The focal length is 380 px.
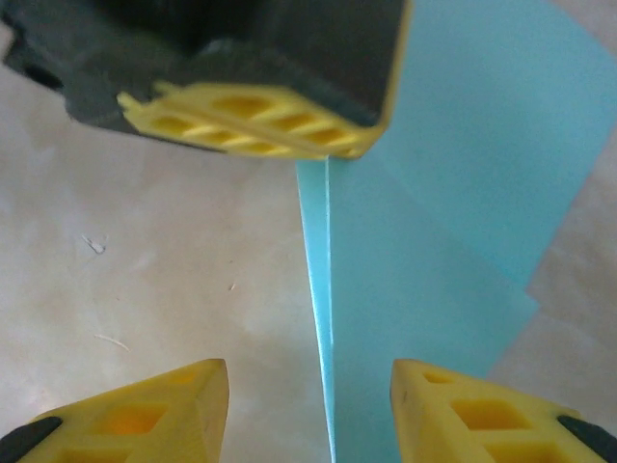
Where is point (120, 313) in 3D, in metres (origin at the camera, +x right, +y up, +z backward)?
(-0.060, -0.025, -0.120)

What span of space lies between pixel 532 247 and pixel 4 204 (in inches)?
7.33

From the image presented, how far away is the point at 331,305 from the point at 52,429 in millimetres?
79

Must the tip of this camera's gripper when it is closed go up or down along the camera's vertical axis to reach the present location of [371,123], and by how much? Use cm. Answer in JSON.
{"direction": "up", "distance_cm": 5.5}

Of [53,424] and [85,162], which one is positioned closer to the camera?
[53,424]

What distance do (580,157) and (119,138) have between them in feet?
0.58

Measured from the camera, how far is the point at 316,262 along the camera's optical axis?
0.13m

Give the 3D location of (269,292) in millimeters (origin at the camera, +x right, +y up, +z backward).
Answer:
(-13, -19, -124)

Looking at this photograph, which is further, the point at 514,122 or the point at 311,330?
the point at 514,122

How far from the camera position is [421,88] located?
15.0 centimetres

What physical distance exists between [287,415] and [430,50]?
0.15 metres

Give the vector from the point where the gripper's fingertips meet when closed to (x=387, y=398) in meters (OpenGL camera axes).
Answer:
(0.023, -0.013, -0.019)

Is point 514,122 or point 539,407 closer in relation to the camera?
point 539,407

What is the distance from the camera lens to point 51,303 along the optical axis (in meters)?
0.12

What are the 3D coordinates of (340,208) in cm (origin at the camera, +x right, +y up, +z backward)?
(1.1, 0.9, -13.3)

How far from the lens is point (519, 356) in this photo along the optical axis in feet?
0.39

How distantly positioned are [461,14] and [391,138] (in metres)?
0.07

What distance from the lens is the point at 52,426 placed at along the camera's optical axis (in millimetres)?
61

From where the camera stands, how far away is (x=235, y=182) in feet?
0.45

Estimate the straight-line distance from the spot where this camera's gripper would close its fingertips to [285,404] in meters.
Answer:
0.03

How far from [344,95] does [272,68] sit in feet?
0.05

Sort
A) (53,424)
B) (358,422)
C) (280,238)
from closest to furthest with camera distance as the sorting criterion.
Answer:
(53,424), (358,422), (280,238)

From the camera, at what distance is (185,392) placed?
0.07 m

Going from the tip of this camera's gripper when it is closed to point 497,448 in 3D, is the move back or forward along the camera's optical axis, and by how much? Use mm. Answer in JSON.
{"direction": "back", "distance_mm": 36}

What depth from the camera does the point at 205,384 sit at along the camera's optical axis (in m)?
0.08

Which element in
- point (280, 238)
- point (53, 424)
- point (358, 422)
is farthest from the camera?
point (280, 238)

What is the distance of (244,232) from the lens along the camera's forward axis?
13.1 cm
